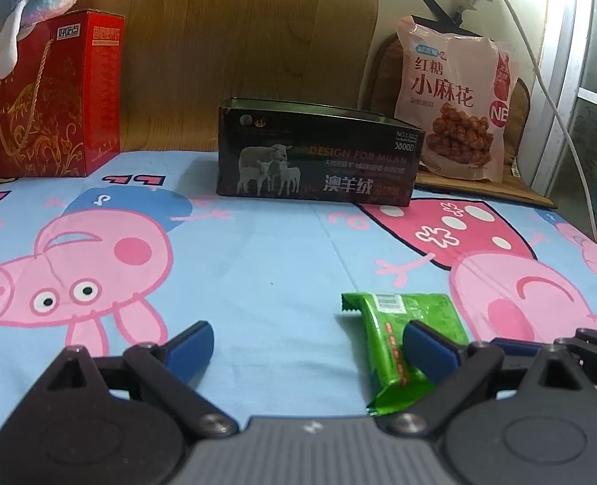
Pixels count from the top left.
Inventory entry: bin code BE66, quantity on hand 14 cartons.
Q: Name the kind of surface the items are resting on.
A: A table covered with a blue cartoon-pig cloth.
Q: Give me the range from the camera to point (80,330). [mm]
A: The camera is separated from point (80,330) by 147 mm.
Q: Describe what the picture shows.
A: A robot gripper faces a table with a blue cartoon-pig cloth, holding a green packet, a black box, a red box and a pink snack bag.
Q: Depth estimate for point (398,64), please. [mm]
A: Point (398,64) appears at a camera distance of 445 mm.
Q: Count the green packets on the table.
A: One green packet.
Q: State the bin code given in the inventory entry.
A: The bin code is BE66.
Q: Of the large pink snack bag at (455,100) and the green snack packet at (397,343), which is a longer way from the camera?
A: For the large pink snack bag at (455,100) versus the green snack packet at (397,343), the deeper object is the large pink snack bag.
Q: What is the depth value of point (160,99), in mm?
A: Point (160,99) is at a depth of 419 mm.
